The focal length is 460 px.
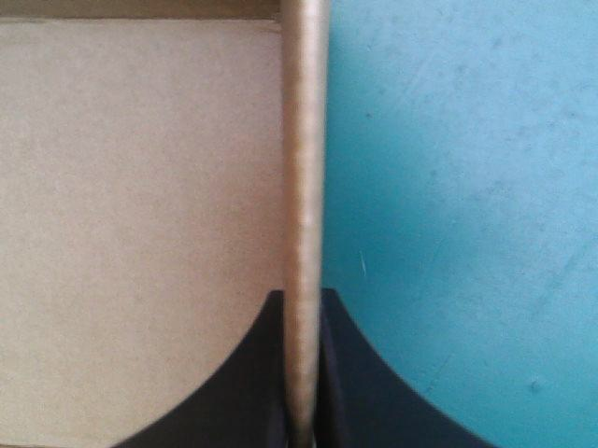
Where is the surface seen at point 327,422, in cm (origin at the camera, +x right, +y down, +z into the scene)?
(0.4, 3.1, 6.5)

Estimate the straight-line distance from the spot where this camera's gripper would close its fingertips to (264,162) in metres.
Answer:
0.060

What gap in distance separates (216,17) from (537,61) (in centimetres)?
10.5

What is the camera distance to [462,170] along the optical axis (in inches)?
6.32

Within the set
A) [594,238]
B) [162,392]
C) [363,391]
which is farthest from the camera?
[162,392]

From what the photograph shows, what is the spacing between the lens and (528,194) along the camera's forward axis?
0.158m

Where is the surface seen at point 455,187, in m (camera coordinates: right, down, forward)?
(0.055, -0.005, 0.162)

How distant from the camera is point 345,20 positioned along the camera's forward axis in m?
0.159

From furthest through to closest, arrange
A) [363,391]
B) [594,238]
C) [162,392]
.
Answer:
1. [162,392]
2. [594,238]
3. [363,391]

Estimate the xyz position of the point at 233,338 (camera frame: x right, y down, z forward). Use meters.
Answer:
(-0.024, 0.051, 0.175)

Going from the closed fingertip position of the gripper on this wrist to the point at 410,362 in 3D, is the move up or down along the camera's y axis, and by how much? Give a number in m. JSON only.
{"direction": "down", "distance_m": 0.029}

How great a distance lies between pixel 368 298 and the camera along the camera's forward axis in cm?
17.4

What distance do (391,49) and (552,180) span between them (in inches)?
2.75

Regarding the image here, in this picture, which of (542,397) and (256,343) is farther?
(542,397)

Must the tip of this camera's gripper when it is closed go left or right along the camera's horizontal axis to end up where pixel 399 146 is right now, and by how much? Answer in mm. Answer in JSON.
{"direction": "right", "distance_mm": 34}

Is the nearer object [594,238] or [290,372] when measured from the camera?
[290,372]

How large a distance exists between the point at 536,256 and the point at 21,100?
0.619ft

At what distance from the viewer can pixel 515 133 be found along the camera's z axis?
155 mm

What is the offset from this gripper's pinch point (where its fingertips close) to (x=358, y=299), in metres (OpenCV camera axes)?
(0.022, 0.005, 0.053)

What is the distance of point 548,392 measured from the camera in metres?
0.168

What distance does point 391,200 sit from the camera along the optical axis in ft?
0.546

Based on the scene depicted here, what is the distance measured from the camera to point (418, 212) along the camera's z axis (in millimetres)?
166

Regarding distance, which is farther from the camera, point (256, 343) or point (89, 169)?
point (89, 169)

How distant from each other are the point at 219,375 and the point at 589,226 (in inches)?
5.37

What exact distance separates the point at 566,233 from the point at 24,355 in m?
0.210

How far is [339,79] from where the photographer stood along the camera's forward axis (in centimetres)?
16.2

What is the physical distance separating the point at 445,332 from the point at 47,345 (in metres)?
0.155
